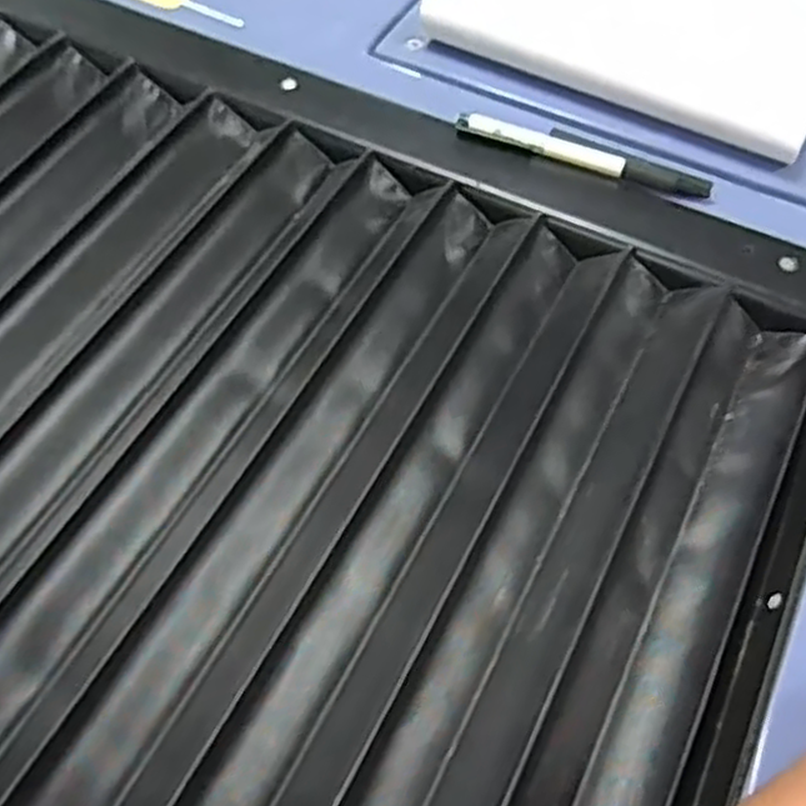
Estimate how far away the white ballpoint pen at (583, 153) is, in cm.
43.5
